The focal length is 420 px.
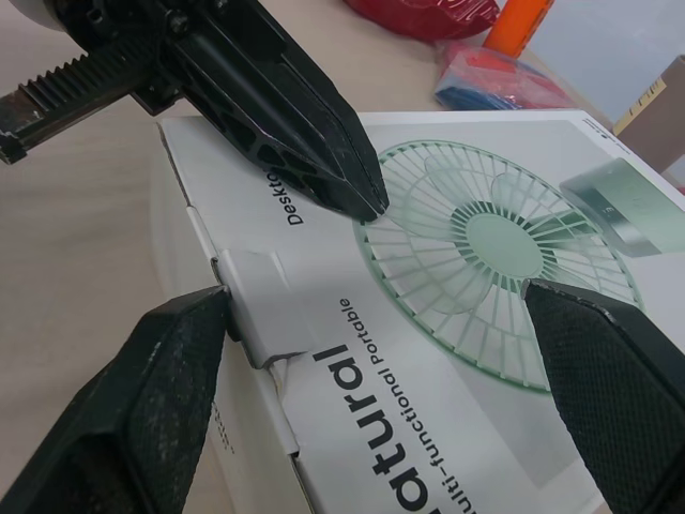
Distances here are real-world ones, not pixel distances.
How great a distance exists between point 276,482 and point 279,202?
0.259 feet

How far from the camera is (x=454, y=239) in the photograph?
14.9 centimetres

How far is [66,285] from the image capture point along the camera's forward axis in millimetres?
180

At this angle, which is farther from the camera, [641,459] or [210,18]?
[210,18]

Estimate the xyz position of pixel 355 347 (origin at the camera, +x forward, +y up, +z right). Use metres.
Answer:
(0.111, -0.022, 0.004)

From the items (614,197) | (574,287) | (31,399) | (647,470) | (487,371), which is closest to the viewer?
(647,470)

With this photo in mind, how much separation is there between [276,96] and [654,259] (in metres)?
0.17

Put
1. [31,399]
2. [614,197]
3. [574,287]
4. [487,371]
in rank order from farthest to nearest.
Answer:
[614,197]
[31,399]
[487,371]
[574,287]

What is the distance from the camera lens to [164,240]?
161 mm

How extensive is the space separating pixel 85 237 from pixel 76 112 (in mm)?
101

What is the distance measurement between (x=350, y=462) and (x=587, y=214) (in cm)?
15.2

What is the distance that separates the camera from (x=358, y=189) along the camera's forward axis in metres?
0.13

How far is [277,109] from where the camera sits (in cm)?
12.8

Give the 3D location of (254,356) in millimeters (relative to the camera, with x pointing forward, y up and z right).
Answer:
(101, -22, -21)

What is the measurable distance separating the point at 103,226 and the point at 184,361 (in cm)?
15.8

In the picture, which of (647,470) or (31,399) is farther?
(31,399)

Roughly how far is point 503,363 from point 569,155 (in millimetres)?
141

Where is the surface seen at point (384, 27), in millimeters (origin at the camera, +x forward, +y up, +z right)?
(460, 255, 48)

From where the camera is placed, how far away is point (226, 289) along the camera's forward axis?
0.349 feet

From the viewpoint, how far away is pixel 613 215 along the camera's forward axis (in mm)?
189

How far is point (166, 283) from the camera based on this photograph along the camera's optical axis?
0.18 m

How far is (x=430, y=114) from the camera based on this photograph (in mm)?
201

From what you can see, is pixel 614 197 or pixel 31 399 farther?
pixel 614 197
